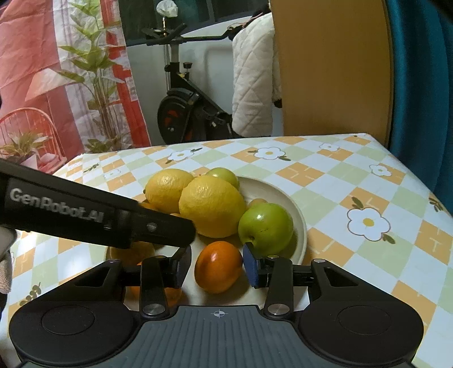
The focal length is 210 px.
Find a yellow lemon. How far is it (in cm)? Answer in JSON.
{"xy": [209, 201], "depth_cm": 18.0}
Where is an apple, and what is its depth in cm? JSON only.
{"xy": [266, 224], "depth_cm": 16.3}
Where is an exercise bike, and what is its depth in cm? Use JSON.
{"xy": [187, 115], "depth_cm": 119.7}
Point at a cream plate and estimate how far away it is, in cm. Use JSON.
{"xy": [241, 293], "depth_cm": 15.4}
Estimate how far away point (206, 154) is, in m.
0.41
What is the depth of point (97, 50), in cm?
76.1
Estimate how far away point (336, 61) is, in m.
0.37
